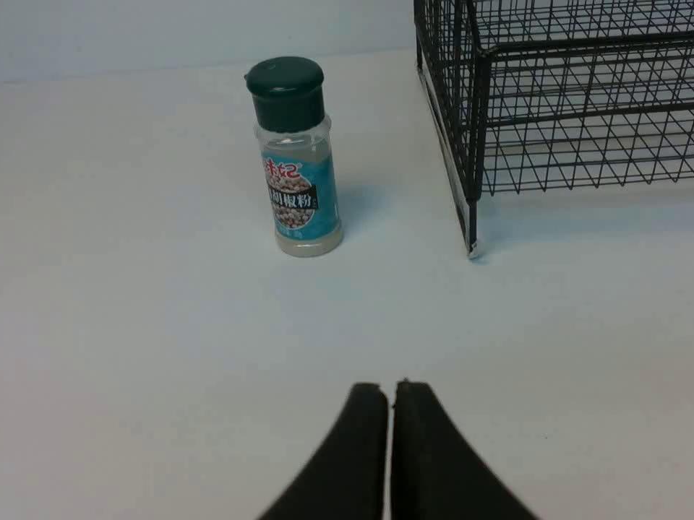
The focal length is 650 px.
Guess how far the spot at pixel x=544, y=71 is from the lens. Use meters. 0.492 m.
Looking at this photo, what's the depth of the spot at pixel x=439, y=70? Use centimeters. 40.3 cm.
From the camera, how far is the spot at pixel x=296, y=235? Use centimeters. 33.9 cm.
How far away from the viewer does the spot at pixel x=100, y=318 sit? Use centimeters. 32.2 cm.
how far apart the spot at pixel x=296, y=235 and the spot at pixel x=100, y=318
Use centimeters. 10.2 cm.
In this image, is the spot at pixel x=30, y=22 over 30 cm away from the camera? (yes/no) Yes.
